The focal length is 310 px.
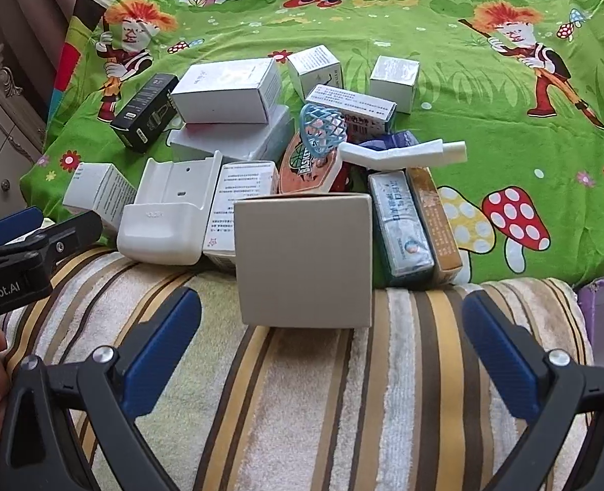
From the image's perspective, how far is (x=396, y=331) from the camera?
0.440 feet

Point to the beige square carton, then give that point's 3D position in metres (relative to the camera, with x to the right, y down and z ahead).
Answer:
(304, 260), at (0.001, 0.006, 0.117)

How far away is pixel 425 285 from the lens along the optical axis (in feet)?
0.589

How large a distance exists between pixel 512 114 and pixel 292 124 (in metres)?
0.215

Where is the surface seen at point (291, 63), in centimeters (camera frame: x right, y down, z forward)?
(-1.3, -16.6, 25.3)

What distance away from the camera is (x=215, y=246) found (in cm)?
18.4

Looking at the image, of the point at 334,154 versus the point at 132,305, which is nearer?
the point at 132,305

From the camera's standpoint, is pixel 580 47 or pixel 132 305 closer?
pixel 132 305

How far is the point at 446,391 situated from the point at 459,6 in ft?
1.623

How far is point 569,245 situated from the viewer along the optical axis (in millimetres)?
175

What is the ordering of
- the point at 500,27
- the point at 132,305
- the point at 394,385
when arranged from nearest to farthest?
the point at 394,385, the point at 132,305, the point at 500,27

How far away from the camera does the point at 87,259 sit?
189 mm

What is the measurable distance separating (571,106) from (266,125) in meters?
0.335

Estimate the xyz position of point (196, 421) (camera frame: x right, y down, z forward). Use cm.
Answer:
(-4.3, 7.2, 10.6)

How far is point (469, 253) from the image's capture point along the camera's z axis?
194mm

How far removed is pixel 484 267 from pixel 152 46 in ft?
1.741

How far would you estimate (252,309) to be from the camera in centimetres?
12.3

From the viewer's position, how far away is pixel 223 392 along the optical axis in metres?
0.115

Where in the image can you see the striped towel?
[316, 415]
